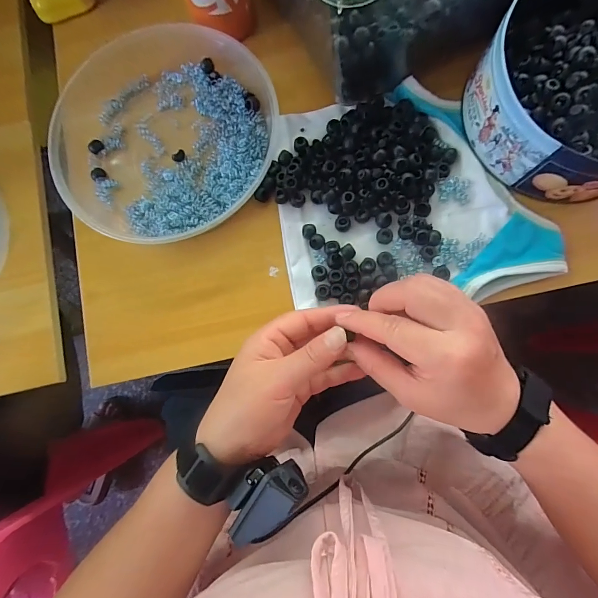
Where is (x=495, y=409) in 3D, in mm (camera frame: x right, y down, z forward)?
(135, 76, 239)

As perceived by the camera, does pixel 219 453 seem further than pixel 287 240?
No

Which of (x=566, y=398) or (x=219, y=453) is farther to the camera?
(x=566, y=398)

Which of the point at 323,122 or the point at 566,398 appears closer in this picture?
the point at 323,122

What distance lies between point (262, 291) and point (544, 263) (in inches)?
10.60

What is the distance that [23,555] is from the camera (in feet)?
1.479

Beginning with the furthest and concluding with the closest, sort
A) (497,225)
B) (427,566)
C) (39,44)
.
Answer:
(39,44) → (497,225) → (427,566)

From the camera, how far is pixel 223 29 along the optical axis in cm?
35.6

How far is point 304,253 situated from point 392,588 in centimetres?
26.5

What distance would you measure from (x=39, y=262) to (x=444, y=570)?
44.6 centimetres

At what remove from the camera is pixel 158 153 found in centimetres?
37.5

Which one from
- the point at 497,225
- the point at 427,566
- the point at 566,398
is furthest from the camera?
the point at 566,398

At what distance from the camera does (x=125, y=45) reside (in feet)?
1.192

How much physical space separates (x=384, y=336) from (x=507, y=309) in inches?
31.53

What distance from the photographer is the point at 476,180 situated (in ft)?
1.124

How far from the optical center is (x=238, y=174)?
34.8cm

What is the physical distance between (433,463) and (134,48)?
529 mm

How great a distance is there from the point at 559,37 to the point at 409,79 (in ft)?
0.411

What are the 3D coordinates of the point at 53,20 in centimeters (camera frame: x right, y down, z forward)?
(-28.6, -32.5, 40.6)

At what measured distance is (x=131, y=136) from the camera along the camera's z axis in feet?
1.251

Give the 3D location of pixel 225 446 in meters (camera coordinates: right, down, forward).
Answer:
(-0.051, 0.104, 0.244)

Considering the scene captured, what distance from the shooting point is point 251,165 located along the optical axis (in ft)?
1.151

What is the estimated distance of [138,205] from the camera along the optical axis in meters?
0.362
